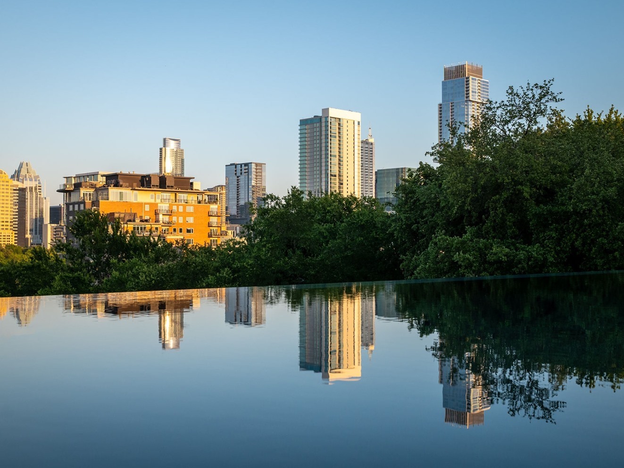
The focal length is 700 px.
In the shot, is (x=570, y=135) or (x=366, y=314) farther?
(x=570, y=135)

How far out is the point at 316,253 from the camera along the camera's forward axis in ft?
100

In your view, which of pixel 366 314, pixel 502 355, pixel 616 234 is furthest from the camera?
pixel 616 234

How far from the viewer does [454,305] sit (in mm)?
7902

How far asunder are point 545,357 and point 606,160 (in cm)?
1383

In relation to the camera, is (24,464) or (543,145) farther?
(543,145)

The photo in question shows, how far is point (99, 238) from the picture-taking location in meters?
40.5

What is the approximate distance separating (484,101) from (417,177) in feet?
10.9

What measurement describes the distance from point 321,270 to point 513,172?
1146 cm

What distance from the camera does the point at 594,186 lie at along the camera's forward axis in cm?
1639

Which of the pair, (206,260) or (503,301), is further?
(206,260)

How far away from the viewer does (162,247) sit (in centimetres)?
4041

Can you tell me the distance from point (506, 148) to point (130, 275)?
2027 cm

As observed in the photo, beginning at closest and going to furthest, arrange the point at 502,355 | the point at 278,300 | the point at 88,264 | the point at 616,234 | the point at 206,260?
the point at 502,355 → the point at 278,300 → the point at 616,234 → the point at 206,260 → the point at 88,264

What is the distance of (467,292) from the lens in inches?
380

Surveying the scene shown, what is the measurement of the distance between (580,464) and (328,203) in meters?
34.7

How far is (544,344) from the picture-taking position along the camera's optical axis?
506 centimetres

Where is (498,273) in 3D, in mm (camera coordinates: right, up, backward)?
(4407, -943, -16705)

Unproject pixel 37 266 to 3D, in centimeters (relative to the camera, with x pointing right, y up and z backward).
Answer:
(-1627, -191, -4139)

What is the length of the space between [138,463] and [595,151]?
1791cm

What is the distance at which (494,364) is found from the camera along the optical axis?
4.35m

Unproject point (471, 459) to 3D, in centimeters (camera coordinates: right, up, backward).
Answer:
(58, -82, -257)

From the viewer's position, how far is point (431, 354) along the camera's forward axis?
471 centimetres
